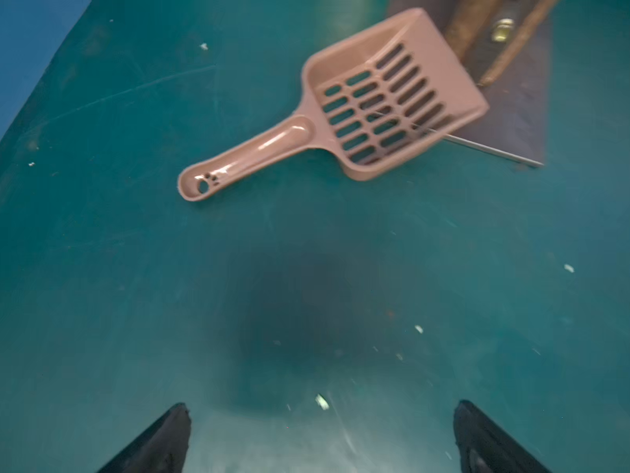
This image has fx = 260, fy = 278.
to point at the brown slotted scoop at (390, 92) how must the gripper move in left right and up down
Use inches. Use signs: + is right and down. (2.0, -3.9)
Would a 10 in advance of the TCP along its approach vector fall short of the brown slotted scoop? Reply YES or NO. NO
